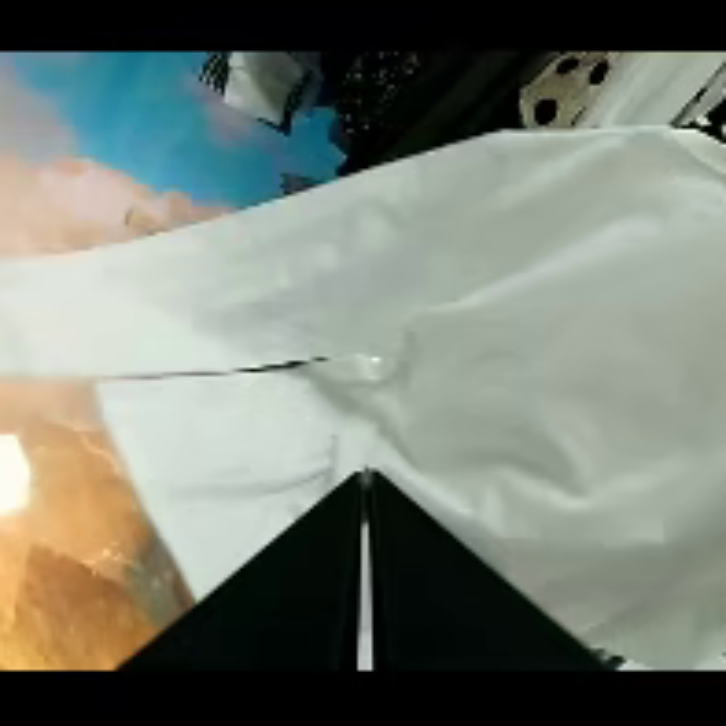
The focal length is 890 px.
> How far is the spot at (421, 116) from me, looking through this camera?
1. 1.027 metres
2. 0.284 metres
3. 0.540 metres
1.
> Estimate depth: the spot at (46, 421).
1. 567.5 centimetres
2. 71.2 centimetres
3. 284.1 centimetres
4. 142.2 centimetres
2.
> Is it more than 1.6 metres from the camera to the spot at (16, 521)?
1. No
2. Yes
1.
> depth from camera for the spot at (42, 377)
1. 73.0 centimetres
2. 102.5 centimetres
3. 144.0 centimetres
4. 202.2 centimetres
1.
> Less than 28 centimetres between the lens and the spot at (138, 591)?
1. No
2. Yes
1.
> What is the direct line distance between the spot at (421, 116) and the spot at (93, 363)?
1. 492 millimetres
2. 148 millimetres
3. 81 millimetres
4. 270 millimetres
1.
